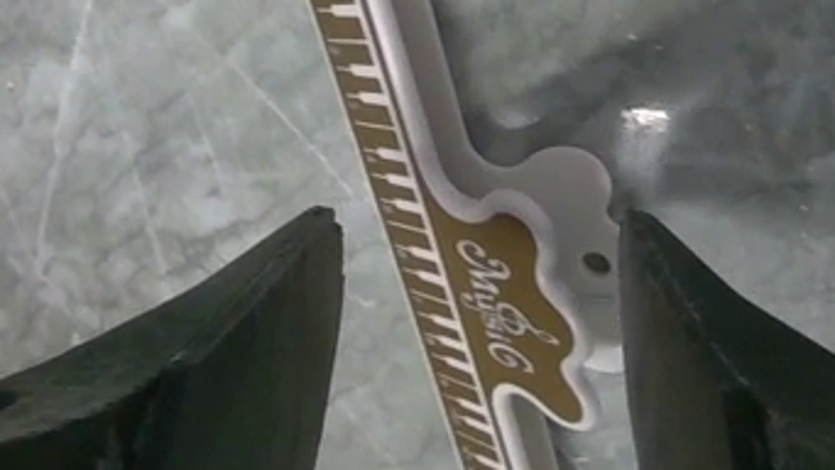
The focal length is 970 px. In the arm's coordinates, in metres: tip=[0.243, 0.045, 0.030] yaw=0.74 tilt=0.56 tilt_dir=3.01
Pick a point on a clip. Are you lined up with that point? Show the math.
Clip: at (441, 260)
Going straight down, the gripper lands at: (493, 207)
Gap right in the picture ≈ -0.012 m
Gap up in the picture ≈ -0.016 m
Picture right, in the arm's axes = (cos(yaw), sin(yaw)) = (cos(0.74), sin(0.74)) = (0.738, 0.674)
Picture up, in the arm's axes = (-sin(yaw), cos(yaw)) = (-0.674, 0.738)
Move = gap right × picture right + gap up × picture up = -0.012 × (0.738, 0.674) + (-0.016) × (-0.674, 0.738) = (0.002, -0.020) m
New position = tip + move = (0.243, 0.045) + (0.002, -0.020) = (0.245, 0.025) m
Distance to move = √(0.002² + (-0.020)²) = 0.02010 m
Lined up (within 0.02 m)? 0.02010 ≥ 0.02, so no
